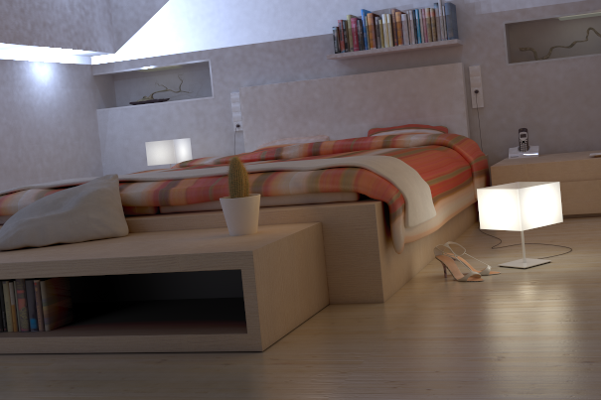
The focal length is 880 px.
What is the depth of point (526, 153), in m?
5.697
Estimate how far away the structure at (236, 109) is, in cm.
658.8
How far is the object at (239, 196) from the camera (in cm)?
307.7
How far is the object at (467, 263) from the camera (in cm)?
356.3
